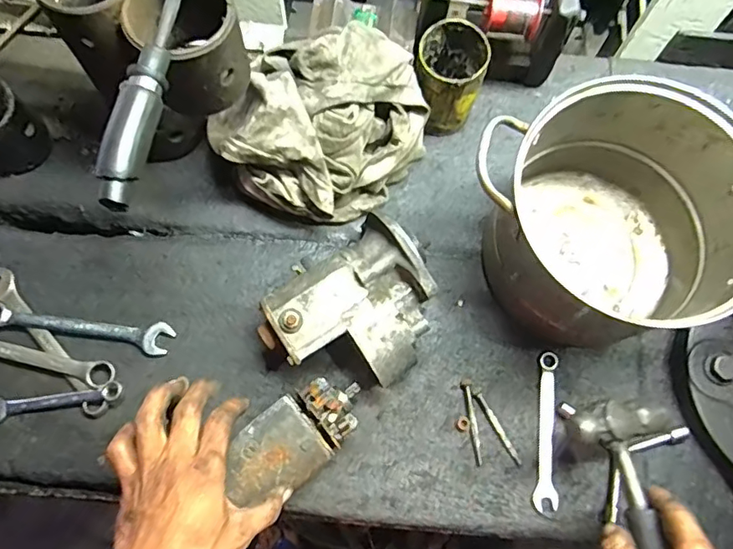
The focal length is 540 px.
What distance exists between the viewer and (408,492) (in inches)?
21.33

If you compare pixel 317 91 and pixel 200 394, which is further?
pixel 317 91

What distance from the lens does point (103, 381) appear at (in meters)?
0.571

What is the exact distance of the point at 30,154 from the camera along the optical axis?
2.050 ft

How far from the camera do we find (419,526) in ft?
1.749

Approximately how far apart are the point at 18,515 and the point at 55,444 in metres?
1.021

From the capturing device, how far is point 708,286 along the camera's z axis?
52.4 cm

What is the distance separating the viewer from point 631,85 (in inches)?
18.61

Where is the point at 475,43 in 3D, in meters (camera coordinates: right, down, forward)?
(0.118, -0.249, 0.578)

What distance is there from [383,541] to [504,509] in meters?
0.416

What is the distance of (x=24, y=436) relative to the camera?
55.9 centimetres

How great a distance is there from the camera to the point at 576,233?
625 mm

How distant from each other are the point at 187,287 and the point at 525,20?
0.469 m

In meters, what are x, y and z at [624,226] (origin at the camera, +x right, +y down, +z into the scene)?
(0.303, -0.056, 0.630)

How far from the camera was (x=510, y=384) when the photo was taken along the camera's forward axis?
0.574 m

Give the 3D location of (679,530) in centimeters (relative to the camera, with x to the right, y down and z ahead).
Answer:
(24.4, 19.9, 41.7)

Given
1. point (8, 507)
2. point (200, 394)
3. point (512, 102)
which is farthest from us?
point (8, 507)

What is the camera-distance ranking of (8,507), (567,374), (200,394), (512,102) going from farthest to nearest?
(8,507) > (512,102) > (567,374) > (200,394)

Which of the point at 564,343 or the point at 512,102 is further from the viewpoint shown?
the point at 512,102

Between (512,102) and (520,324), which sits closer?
(520,324)

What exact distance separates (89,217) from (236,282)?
0.199 meters

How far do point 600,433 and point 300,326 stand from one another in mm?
282

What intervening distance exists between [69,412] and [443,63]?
0.567 m
